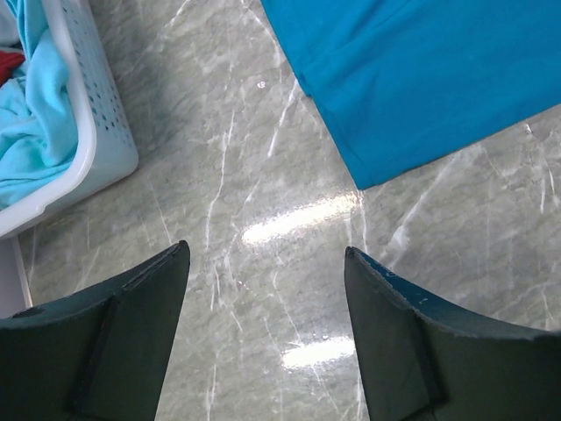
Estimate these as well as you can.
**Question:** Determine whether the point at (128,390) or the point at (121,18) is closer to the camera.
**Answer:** the point at (128,390)

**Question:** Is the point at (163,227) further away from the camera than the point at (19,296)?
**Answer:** no

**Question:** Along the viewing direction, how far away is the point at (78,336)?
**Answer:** 69 mm

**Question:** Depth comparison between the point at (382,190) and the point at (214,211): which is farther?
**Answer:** the point at (214,211)

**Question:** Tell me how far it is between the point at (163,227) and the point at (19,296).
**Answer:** 206 mm

